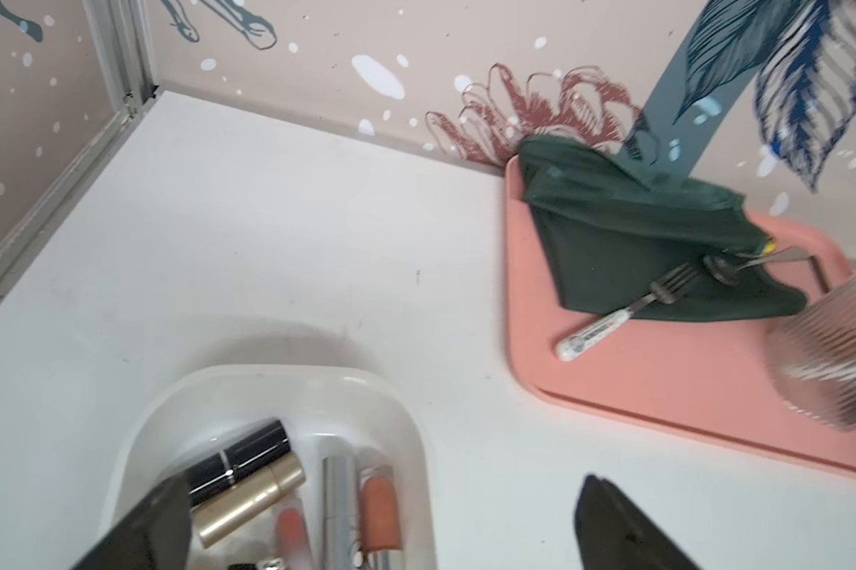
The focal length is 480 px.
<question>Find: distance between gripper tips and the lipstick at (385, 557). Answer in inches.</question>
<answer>Around 8.3 in.</answer>
